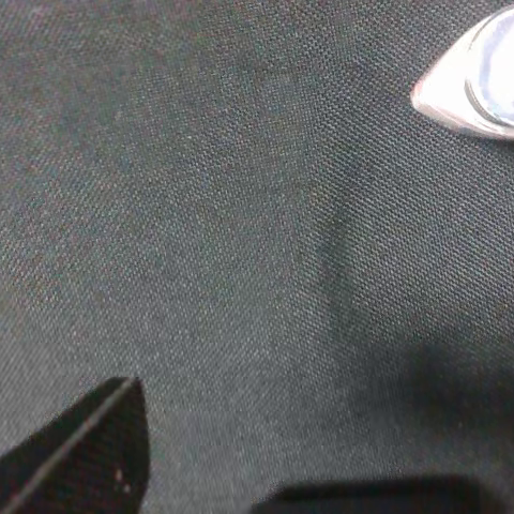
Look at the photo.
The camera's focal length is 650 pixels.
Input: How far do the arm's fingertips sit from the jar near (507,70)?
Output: approx. 10.4 cm
